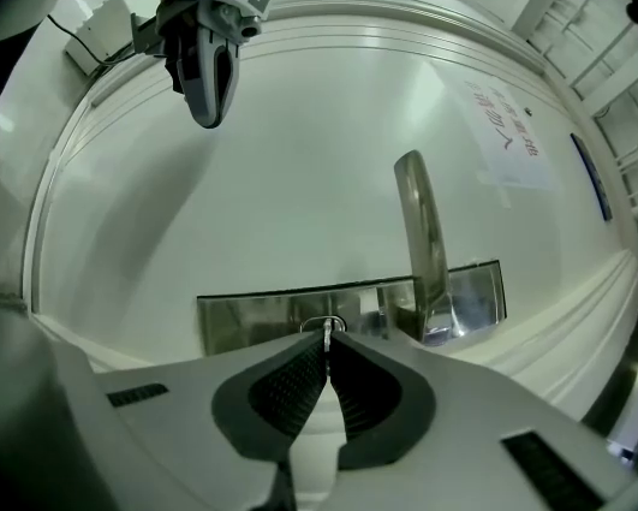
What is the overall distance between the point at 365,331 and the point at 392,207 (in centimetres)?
12.5

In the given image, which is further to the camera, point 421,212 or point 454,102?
point 454,102

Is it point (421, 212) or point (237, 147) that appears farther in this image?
point (237, 147)

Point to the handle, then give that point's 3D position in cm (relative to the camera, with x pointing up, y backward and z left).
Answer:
(419, 237), at (1.1, -10.5, -6.4)

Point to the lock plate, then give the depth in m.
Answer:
(303, 310), 0.157 m

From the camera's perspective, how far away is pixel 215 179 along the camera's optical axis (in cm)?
19.6

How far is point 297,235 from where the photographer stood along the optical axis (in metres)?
0.179

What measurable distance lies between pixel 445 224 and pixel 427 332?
0.130 meters

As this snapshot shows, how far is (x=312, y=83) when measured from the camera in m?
0.209

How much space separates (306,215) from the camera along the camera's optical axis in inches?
7.13

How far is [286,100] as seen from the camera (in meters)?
0.207

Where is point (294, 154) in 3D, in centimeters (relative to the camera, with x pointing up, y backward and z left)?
(11.7, -19.4, 2.9)

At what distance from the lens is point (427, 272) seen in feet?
0.329

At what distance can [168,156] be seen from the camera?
0.683 ft

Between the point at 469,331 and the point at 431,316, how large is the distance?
0.327 ft

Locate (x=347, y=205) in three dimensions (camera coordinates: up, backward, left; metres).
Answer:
(0.052, -0.180, -0.029)

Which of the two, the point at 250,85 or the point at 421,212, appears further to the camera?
the point at 250,85

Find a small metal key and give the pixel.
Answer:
(328, 327)

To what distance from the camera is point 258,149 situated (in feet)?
0.651

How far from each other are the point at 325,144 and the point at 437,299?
0.197 m
